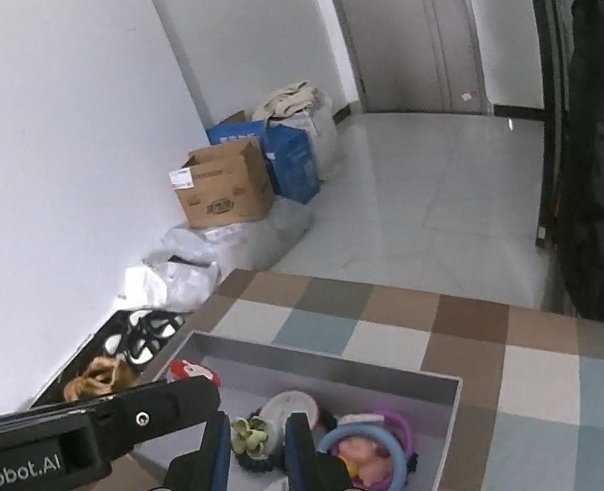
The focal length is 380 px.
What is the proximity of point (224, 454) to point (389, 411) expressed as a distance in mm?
149

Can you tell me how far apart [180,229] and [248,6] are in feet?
3.777

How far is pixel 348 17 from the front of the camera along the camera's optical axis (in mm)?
2149

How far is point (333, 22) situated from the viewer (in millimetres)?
2163

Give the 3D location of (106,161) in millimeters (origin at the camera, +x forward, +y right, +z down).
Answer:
(1014, -566, -276)

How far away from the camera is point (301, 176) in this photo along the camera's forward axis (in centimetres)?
142.6

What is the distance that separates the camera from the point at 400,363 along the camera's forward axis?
27.0 cm

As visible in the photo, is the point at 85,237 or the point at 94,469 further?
the point at 85,237

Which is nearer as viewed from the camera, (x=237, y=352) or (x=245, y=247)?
(x=237, y=352)

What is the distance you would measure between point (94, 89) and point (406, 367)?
111.7 centimetres

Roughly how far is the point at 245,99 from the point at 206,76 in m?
0.244

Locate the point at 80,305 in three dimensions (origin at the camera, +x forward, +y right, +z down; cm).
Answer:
(96.1, -63.8, 15.2)

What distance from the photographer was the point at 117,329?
39.04 inches

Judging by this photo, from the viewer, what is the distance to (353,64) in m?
2.315

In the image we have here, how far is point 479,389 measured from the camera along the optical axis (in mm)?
233

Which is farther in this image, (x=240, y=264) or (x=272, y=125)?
(x=272, y=125)

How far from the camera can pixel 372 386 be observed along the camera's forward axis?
0.209 meters
